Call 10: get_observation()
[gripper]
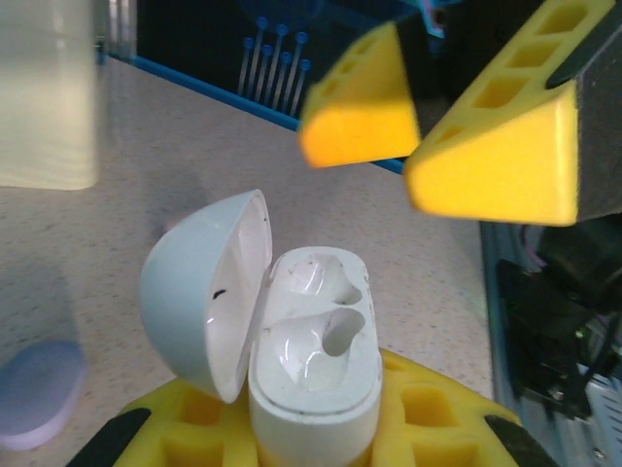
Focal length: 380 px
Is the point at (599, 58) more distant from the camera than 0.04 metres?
yes

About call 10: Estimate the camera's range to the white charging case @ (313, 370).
0.058 metres

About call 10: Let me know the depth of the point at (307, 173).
0.542 metres

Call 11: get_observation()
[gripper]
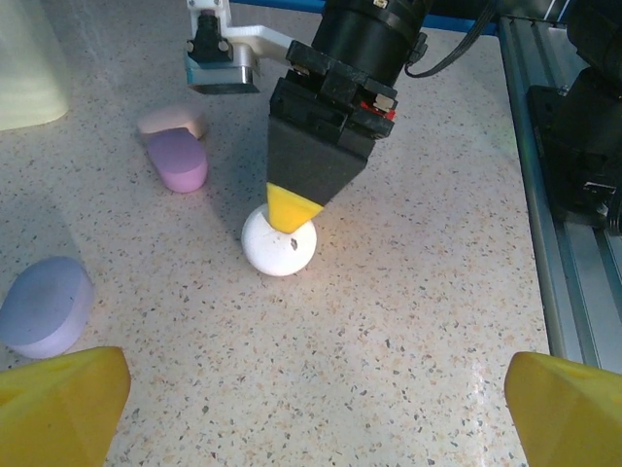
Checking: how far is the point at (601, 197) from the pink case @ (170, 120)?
0.364 metres

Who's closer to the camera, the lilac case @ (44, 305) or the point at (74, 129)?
the lilac case @ (44, 305)

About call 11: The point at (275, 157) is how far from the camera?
0.207 metres

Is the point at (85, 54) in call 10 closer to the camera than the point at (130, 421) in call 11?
no

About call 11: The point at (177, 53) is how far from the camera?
0.460 metres

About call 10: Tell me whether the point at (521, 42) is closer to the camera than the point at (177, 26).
yes

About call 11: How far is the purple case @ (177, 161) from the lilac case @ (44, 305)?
0.135 metres

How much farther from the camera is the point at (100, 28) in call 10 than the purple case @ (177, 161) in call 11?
0.052 metres

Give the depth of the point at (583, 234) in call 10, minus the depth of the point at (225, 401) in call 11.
0.117 metres

